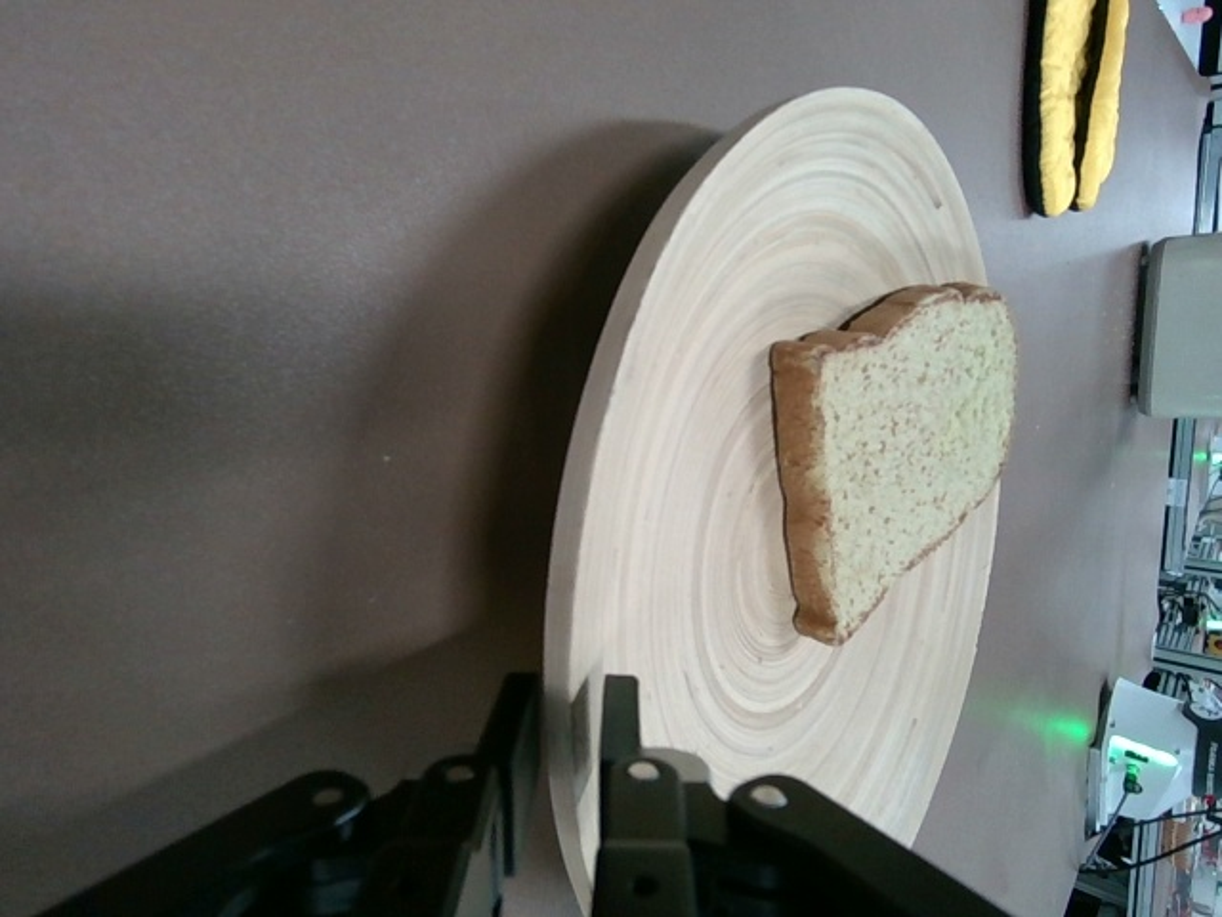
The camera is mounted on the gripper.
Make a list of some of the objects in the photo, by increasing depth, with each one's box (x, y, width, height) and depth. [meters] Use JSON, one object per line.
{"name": "bread slice", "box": [769, 285, 249, 361], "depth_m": 0.277}
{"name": "white electronic device", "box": [1088, 678, 109, 155], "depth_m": 1.049}

